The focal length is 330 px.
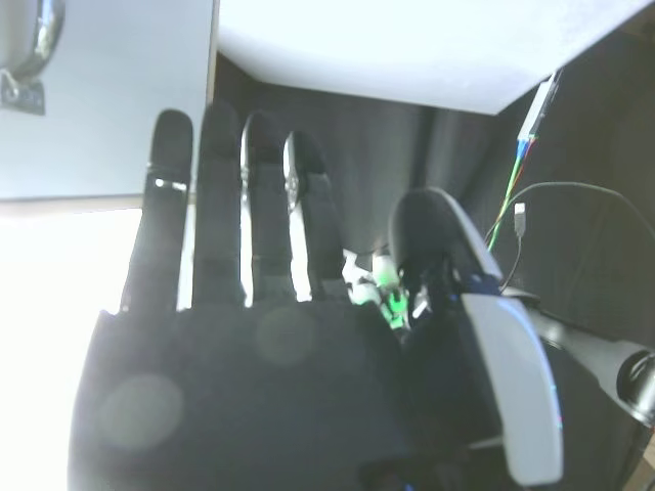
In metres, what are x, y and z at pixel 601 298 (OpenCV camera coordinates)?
(0.875, 0.111, 1.010)

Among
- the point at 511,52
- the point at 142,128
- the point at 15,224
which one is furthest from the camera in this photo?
the point at 511,52

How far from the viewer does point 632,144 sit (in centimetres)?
91.7

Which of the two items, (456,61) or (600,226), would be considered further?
(600,226)

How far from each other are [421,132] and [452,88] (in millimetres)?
154

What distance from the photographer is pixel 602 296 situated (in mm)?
1009

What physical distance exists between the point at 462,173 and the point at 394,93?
26.8 cm

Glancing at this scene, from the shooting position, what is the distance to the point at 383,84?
73.0 centimetres

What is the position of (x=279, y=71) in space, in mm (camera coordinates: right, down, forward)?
(-114, -445, 743)

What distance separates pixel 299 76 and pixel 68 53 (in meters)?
0.651

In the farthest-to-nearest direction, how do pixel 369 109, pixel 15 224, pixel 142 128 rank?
pixel 369 109, pixel 142 128, pixel 15 224

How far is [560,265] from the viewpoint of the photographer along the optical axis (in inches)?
39.32

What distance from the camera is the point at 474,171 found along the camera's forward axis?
0.852 meters

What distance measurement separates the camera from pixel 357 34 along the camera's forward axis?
518mm

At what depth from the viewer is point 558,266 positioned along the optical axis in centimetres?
100.0

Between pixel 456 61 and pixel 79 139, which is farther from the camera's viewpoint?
pixel 456 61

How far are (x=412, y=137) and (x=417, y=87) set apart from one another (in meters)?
0.141

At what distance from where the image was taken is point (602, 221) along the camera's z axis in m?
0.965

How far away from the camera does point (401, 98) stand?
81.2cm

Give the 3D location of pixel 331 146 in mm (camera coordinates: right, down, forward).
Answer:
(5, -311, 869)

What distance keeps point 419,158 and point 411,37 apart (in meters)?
0.372

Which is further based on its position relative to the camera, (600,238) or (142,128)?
(600,238)

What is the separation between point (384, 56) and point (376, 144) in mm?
276
